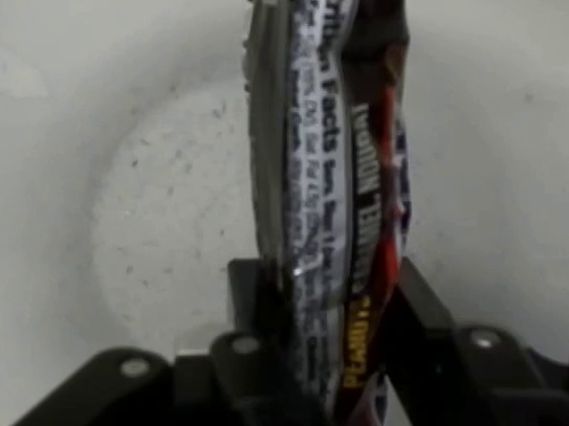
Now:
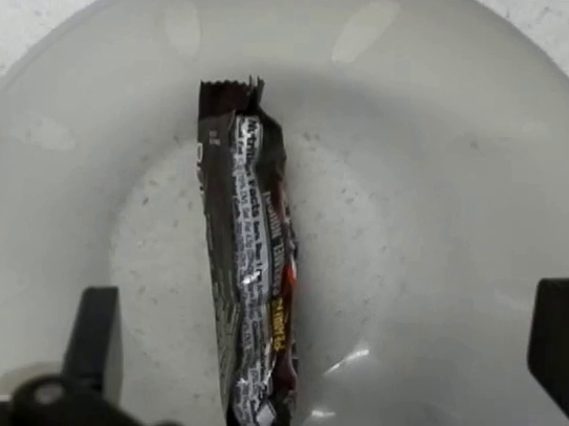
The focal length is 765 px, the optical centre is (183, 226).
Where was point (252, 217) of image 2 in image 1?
moved
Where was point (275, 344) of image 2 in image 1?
moved
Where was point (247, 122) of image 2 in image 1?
moved
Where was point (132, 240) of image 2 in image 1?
[119, 210]
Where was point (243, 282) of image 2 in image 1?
moved
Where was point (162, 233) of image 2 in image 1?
[155, 203]
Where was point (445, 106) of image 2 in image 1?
[513, 42]
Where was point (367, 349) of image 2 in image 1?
hidden
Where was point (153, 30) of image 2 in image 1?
out of view
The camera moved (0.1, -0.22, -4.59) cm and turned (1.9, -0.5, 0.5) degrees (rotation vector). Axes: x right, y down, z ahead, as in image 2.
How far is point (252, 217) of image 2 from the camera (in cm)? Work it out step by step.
In image 1: it moved, so can't triangulate
Estimated depth ≈ 24.4 cm
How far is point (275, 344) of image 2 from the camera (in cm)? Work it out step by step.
In image 1: it moved, so can't triangulate
Estimated depth ≈ 24.6 cm
